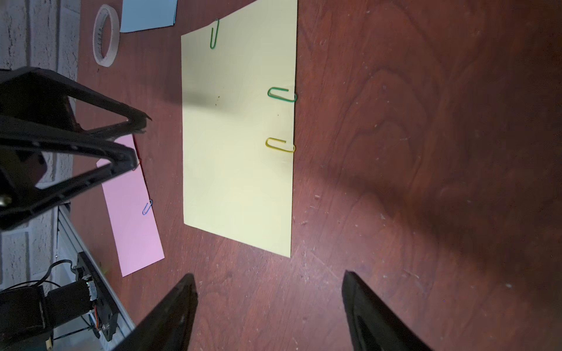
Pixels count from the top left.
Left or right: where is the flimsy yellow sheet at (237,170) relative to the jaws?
left

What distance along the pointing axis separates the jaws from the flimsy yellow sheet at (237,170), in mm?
112

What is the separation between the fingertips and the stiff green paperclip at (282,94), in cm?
13.1

